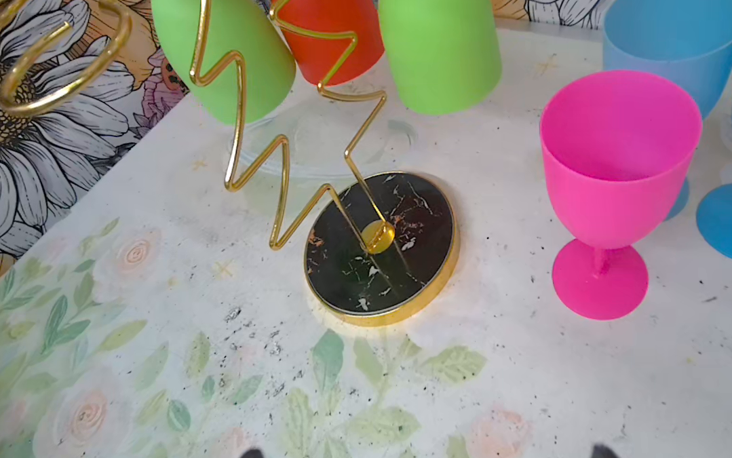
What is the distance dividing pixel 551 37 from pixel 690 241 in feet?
0.985

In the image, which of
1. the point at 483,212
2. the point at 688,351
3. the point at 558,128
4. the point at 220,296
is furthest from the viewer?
the point at 220,296

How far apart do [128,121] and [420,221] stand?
565 millimetres

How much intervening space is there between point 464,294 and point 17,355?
511 mm

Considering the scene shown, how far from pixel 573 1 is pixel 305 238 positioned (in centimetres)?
42.5

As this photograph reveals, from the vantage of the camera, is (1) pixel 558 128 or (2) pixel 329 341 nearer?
(1) pixel 558 128

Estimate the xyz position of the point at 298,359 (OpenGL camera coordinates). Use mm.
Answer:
(-57, -111, -431)

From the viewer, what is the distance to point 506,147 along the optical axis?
47.0 cm

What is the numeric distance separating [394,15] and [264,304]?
29.9 centimetres

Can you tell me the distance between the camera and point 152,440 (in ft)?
1.462

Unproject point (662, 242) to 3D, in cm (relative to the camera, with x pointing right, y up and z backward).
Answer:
(25.1, -1.1, -35.4)

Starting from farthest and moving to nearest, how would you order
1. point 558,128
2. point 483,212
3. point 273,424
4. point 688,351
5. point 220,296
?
point 220,296, point 483,212, point 273,424, point 688,351, point 558,128

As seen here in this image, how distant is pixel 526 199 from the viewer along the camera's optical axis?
1.395 feet

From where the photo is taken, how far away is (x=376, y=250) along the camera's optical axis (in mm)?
436

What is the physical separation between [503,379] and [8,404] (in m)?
0.517

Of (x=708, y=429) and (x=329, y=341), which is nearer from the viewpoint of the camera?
(x=708, y=429)

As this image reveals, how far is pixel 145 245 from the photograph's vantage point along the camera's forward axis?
1.960 ft

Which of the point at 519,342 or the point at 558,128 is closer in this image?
the point at 558,128

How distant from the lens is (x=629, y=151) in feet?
0.943

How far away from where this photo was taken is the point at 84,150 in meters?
0.744

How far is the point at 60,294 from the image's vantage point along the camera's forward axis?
1.990 feet

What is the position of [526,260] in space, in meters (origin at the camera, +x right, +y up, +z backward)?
(0.145, -0.027, -0.394)

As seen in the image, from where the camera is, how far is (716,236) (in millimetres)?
337
